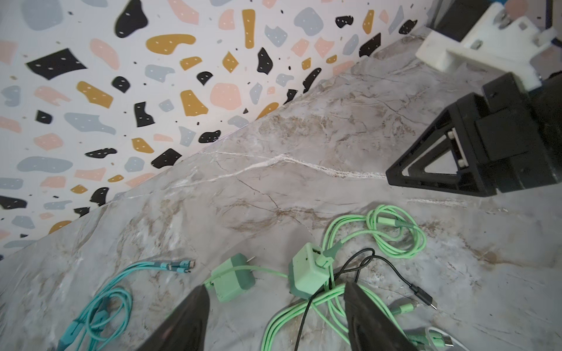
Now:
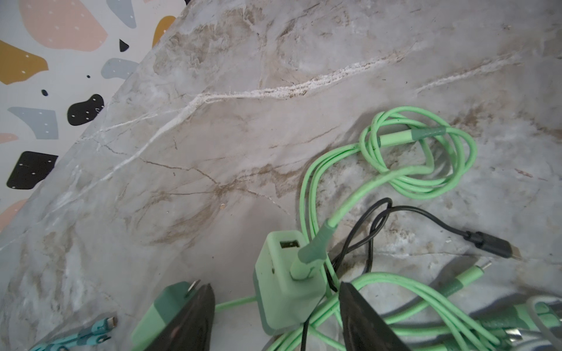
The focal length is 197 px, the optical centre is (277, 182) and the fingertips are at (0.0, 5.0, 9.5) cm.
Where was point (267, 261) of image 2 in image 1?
[303, 254]
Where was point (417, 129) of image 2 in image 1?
[400, 220]
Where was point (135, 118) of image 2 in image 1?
[239, 153]
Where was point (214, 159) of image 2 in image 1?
[280, 194]
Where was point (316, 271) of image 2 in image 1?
[328, 265]
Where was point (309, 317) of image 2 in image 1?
[313, 297]
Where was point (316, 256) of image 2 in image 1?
[331, 255]
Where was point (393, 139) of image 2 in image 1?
[385, 221]
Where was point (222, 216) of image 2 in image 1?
[276, 227]
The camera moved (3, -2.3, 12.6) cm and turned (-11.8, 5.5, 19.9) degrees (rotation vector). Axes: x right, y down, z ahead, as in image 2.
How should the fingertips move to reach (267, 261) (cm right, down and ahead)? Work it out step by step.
Same point in image 1: (303, 254)
Lens distortion: small
With the camera's turn undone = (303, 254) rotated by (11.8, -5.5, -19.9) degrees = (298, 202)
Shift in y = 202 - 261 = -59 px
Pixels from centre = 202 - 182 = 20 px
Depth = (focal length * move down - pixels from centre * move ahead) / shift = (197 * (-2.3) - 20 * 12.6) / (-59) = (-453.1 - 252) / (-59) = -705.1 / (-59) = 12.0 cm
Right of the camera ~ -0.6 cm
Down from the camera ~ 4.5 cm
From the fingertips = (right, down, depth) - fingertips = (-0.6, 4.5, 12.0) - (0.0, 5.0, 9.5) = (-0.6, -0.5, 2.5) cm
Would closing now pinch that exact spot? no
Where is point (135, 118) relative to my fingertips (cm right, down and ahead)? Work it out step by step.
Same point in image 1: (239, 153)
Lens distortion: small
With the camera's turn undone = (239, 153) rotated by (11.8, -5.5, -19.9) degrees = (201, 129)
Shift in x = 201 - 135 = 66 px
Pixels from centre = 201 - 277 = -76 px
Depth = (focal length * move right - pixels from centre * move ahead) / shift = (197 * 3 - (-76) * 12.6) / 66 = (591 - (-957.6)) / 66 = 1548.6 / 66 = 23.5 cm
Right of the camera ~ -17.1 cm
Down from the camera ~ -7.2 cm
From the fingertips = (right, down, depth) - fingertips = (-17.1, -7.2, 23.5) - (0.0, 5.0, 9.5) = (-17.1, -12.2, 14.0) cm
Would closing now pinch that exact spot? no
